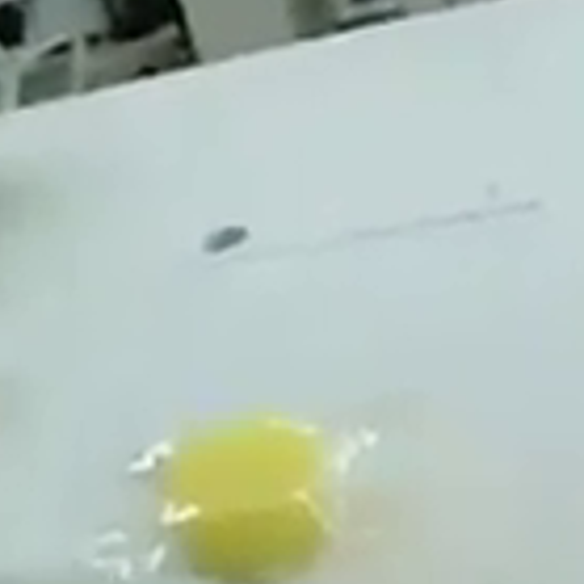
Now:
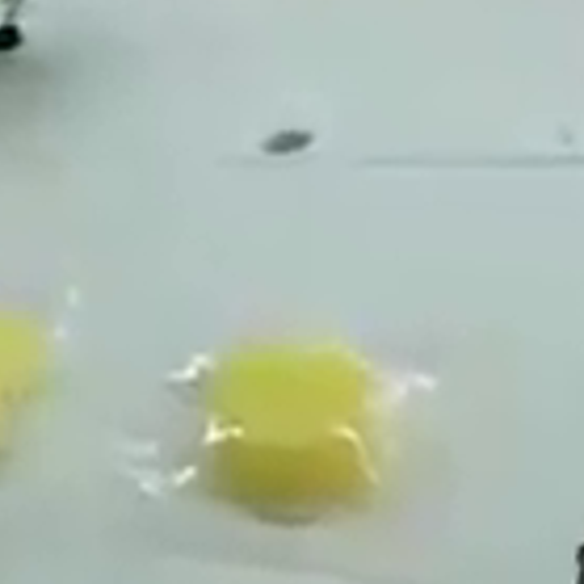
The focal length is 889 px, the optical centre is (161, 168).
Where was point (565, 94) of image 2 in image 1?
[487, 150]
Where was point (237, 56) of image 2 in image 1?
[170, 166]
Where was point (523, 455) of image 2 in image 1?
[479, 490]
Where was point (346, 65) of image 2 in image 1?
[275, 158]
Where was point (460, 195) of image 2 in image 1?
[393, 261]
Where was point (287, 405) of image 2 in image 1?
[241, 476]
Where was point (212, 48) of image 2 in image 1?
[145, 162]
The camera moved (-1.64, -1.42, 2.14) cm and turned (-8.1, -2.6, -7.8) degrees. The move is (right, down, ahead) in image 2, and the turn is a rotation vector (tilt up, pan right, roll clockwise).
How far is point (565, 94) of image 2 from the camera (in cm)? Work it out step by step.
In image 1: (487, 150)
Lens distortion: too large to triangulate
Estimated depth ≈ 65.1 cm
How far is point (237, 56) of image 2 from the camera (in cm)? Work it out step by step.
In image 1: (170, 166)
Lens distortion: small
With the camera's turn undone = (170, 166) rotated by (8.1, 2.6, 7.8) degrees = (219, 44)
Shift in x = 219 - 237 = -18 px
Pixels from centre = 219 - 161 = 58 px
Depth = (focal length * move right - pixels from centre * move ahead) / shift = (889 * (-1.64) - 58 * 2.14) / (-18) = (-1457.96 - 124.12) / (-18) = -1582.08 / (-18) = 87.9 cm
